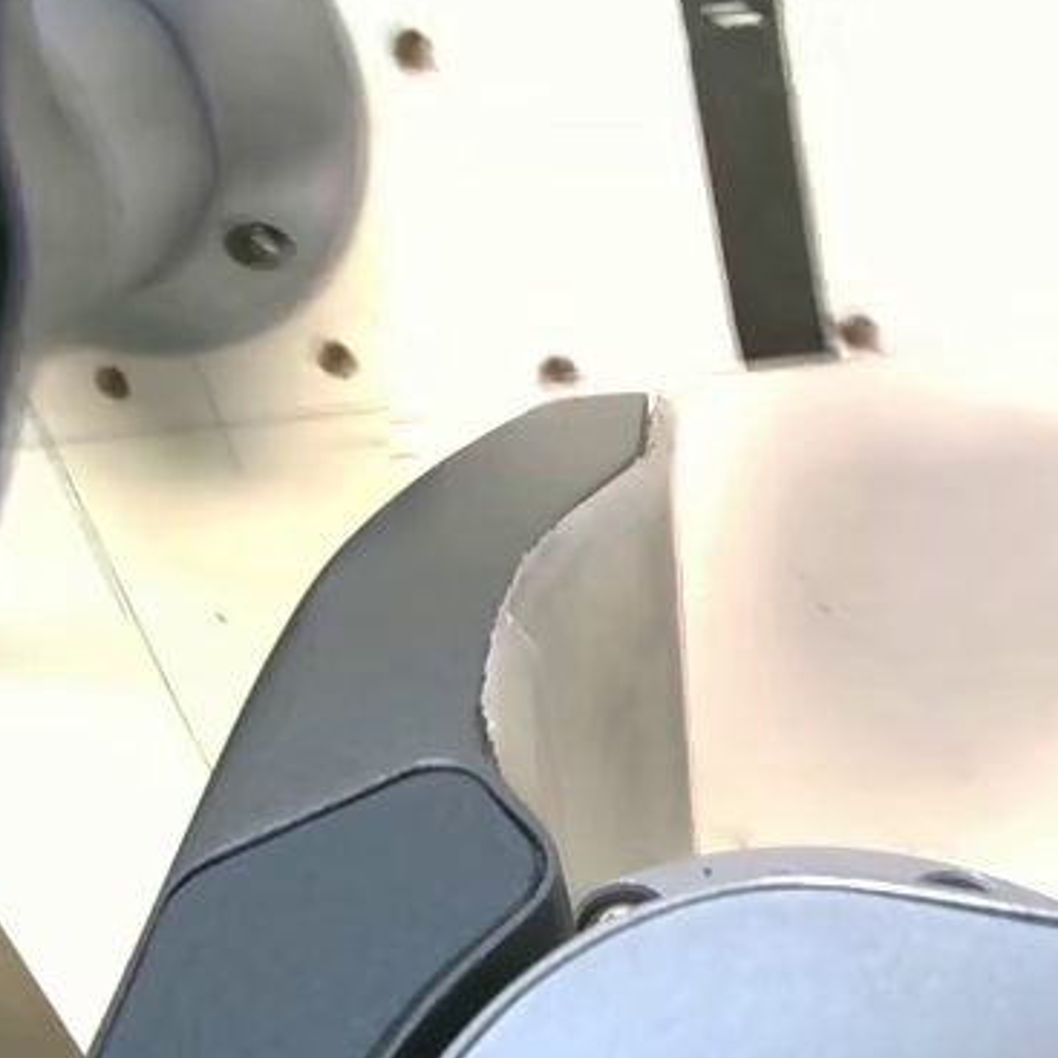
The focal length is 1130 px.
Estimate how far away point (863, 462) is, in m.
0.248
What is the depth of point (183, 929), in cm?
6.6
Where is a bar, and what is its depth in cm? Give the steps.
Position in the image: (748, 93)
Edges: (696, 95), (790, 81)
Size in the image = √((790 − 696)² + (95 − 81)²) = 95 px
Physical size ≈ 1.8 cm
Distance from the camera = focal length × physical size ÷ size in the image = 1130 × 1.8 ÷ 95 = 21.4 cm
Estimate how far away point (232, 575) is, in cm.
29.2
